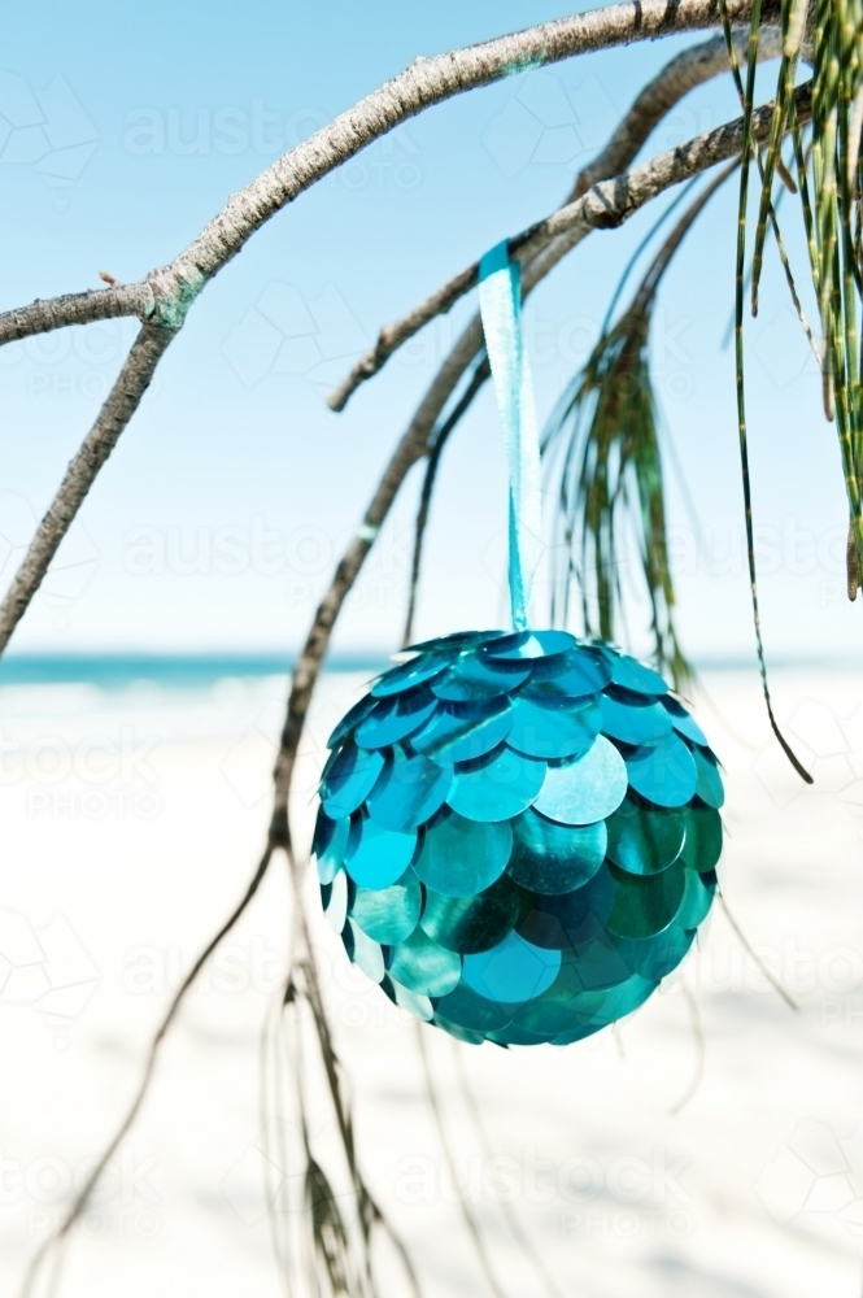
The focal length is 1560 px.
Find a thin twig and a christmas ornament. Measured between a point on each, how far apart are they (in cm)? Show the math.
Thin twig: at (579, 223), depth: about 40.0 cm
Christmas ornament: at (521, 802), depth: about 36.2 cm
Offset across the image: about 14.5 cm
Depth offset = 40.0 - 36.2 = 3.8 cm
Distance = sqrt(offset across the image^2 + depth offset^2) = sqrt(14.5^2 + 3.8^2) = 15.0 cm
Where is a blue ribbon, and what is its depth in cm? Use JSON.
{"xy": [514, 422], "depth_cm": 39.6}
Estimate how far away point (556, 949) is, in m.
0.367
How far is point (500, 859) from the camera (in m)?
0.363
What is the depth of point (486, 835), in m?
0.363
